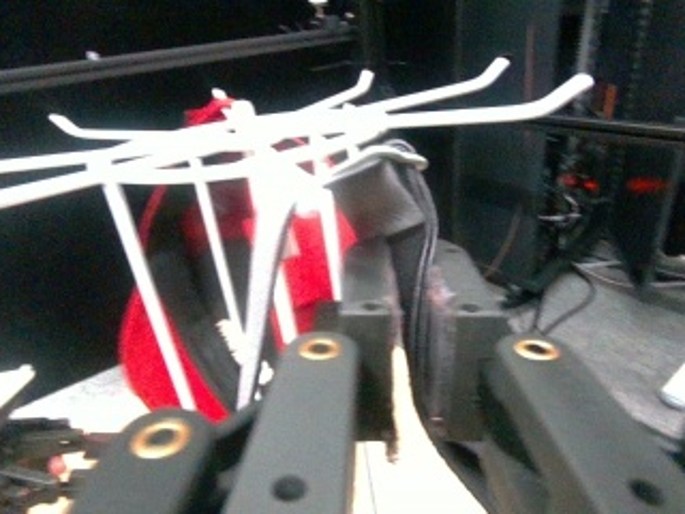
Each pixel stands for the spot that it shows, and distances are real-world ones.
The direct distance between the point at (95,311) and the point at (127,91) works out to 55 centimetres.
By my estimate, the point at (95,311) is 120 centimetres from the camera.
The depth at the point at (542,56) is 135 centimetres.
